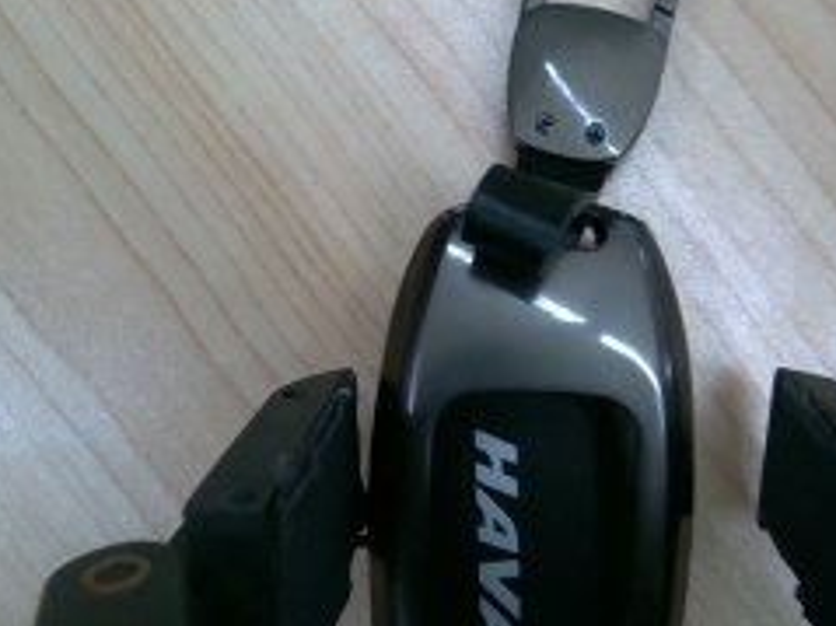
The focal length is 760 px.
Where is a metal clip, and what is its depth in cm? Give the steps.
Position in the image: (585, 54)
Endpoints: (517, 45), (660, 77)
Apparent size = √((660 − 517)² + (77 − 45)²) = 147 px
True size ≈ 2.0 cm
Distance = focal length × true size / apparent size = 760 × 2.0 / 147 = 10.3 cm
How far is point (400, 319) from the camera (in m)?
0.08
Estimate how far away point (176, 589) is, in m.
0.06
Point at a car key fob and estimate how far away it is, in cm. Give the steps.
Position in the image: (533, 396)
Endpoints: (372, 482), (690, 482)
Apparent size = 690 − 372 = 318 px
True size ≈ 3.4 cm
Distance = focal length × true size / apparent size = 760 × 3.4 / 318 = 8.1 cm
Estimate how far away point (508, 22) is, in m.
0.11
